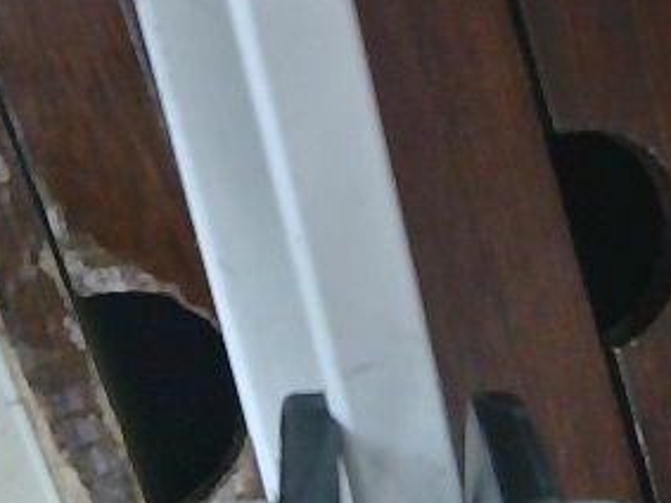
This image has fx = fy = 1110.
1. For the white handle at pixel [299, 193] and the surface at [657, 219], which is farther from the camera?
The surface at [657, 219].
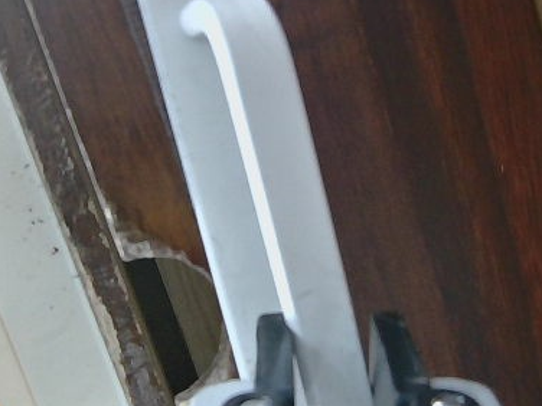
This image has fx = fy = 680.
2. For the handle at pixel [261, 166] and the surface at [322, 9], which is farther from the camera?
The surface at [322, 9].
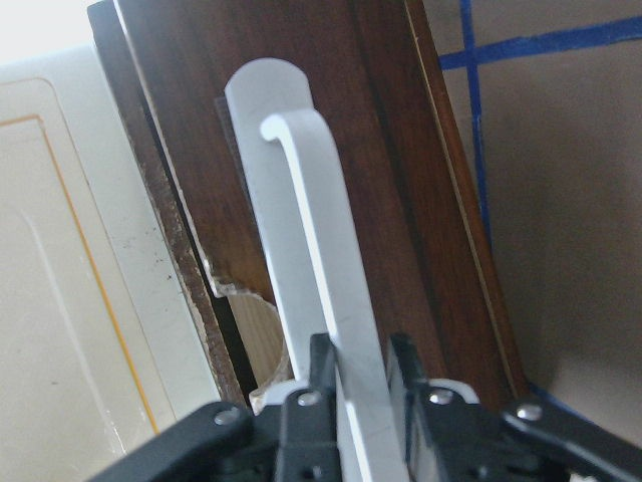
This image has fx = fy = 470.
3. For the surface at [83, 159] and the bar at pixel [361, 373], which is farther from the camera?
The surface at [83, 159].
